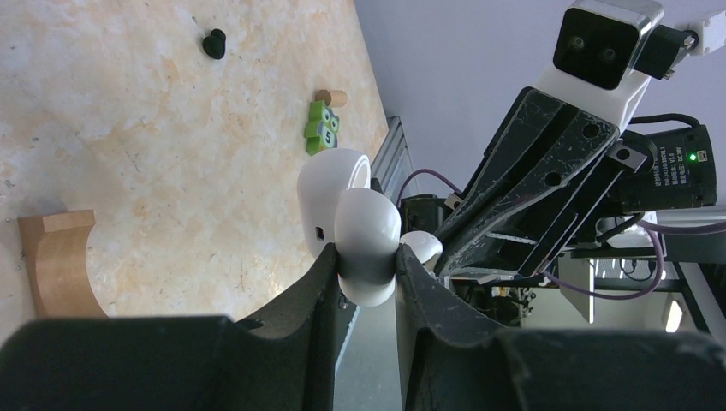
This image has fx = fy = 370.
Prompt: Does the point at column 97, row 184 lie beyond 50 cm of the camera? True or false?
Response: false

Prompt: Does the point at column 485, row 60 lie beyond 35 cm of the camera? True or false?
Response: true

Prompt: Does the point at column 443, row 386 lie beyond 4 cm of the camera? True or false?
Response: true

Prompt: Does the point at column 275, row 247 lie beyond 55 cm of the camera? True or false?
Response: false

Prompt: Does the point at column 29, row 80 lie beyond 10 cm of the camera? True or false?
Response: true

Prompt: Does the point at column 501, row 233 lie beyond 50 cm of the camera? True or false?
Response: false

